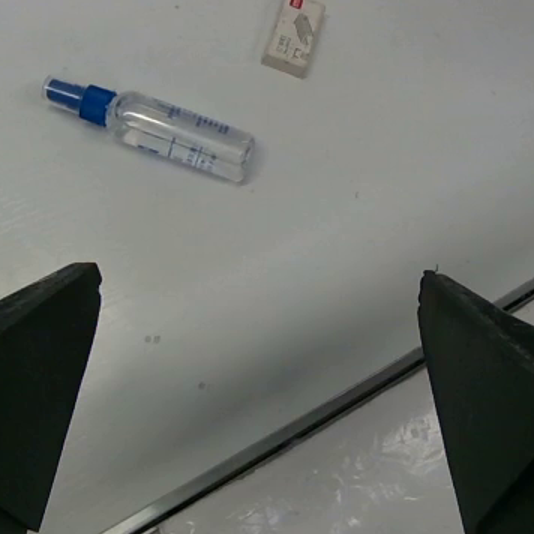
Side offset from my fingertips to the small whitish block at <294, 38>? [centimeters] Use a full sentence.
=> The off-center distance of the small whitish block at <294, 38> from the gripper centerline is 1.4 centimeters to the right.
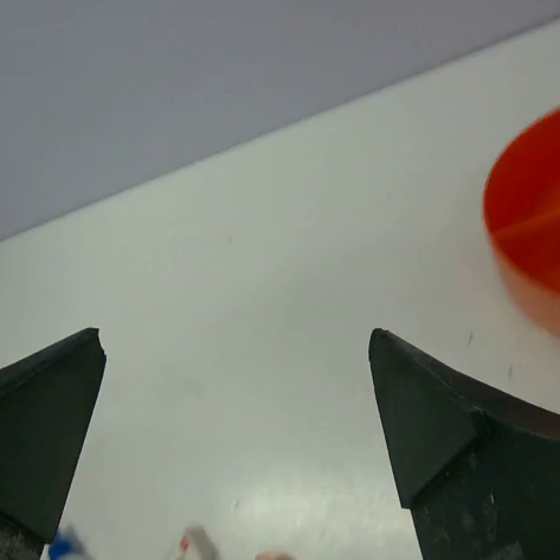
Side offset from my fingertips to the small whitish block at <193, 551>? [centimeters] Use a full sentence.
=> The off-center distance of the small whitish block at <193, 551> from the gripper centerline is 4.2 centimeters to the left.
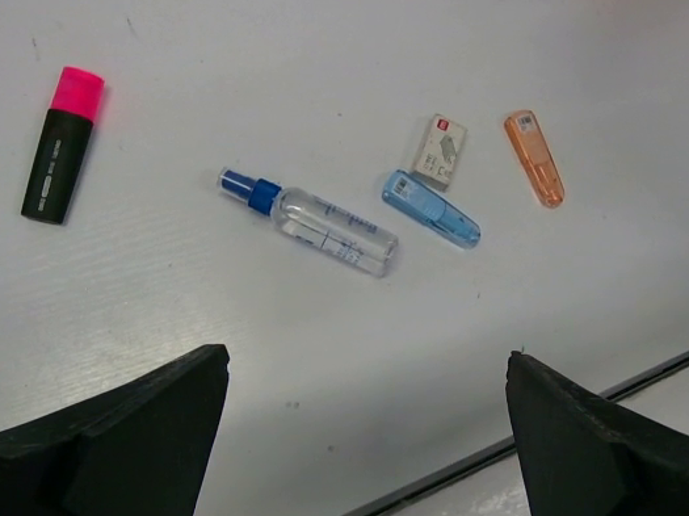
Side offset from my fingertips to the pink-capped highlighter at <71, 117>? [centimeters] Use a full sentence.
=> The off-center distance of the pink-capped highlighter at <71, 117> from the gripper centerline is 19.8 centimeters to the left.
